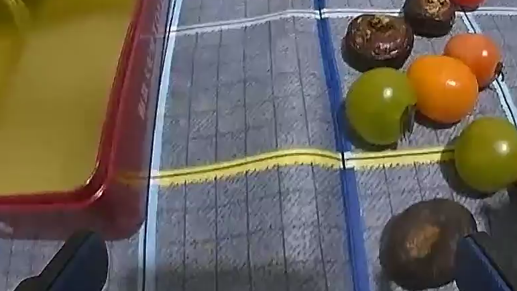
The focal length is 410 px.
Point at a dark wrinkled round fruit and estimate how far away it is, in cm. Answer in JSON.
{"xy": [417, 256], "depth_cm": 15.3}
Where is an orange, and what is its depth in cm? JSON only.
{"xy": [446, 89], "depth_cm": 19.5}
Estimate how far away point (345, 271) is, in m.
0.17
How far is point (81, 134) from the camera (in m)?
0.23
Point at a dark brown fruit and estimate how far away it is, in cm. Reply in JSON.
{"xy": [428, 7], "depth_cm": 24.3}
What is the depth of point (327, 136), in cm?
21.4
